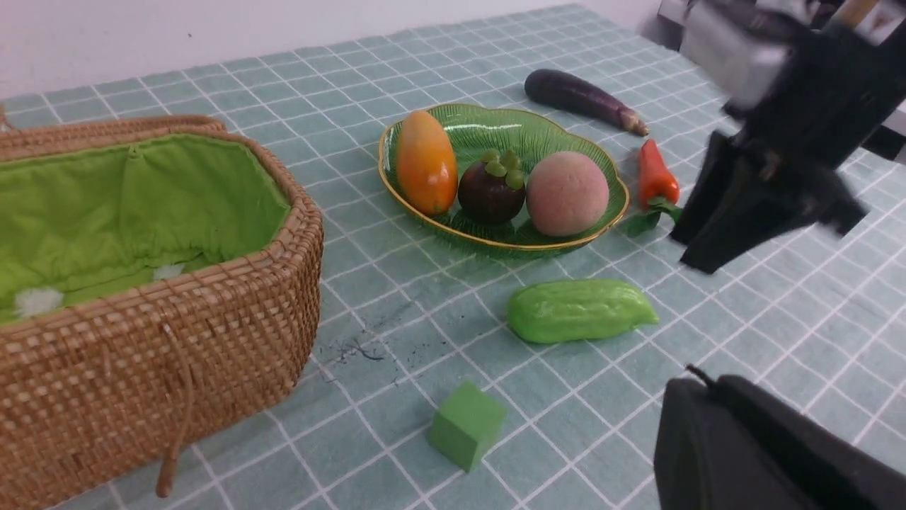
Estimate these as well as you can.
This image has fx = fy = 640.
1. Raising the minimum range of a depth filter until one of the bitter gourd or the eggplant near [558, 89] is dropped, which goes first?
The bitter gourd.
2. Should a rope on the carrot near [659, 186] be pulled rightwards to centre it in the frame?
No.
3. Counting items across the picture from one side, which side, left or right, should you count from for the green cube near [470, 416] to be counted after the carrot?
Right.
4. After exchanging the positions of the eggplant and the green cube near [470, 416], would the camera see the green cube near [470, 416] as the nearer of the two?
No.
